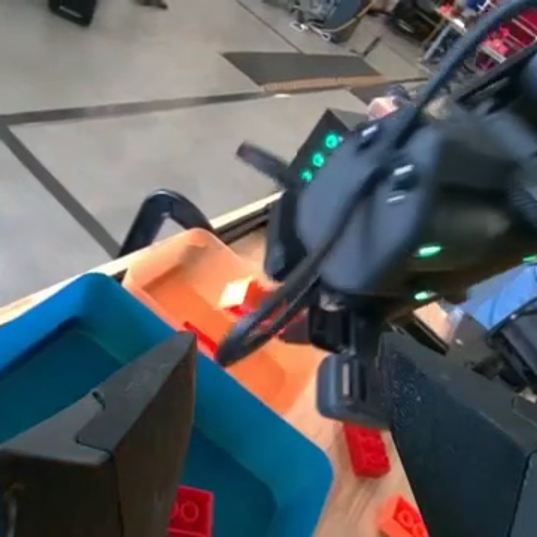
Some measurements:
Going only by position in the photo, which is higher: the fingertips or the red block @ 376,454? In the photo, the fingertips appear higher than the red block @ 376,454.
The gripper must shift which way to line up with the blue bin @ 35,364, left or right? left
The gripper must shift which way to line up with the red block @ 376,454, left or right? right
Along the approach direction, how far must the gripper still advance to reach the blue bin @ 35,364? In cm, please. Around 24.3 cm forward.
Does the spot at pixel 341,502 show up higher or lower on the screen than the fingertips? In the frame, the spot at pixel 341,502 appears lower than the fingertips.
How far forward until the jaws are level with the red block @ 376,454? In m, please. Approx. 0.294 m.
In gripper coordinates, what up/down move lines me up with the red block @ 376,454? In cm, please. The gripper should go 27.9 cm down.
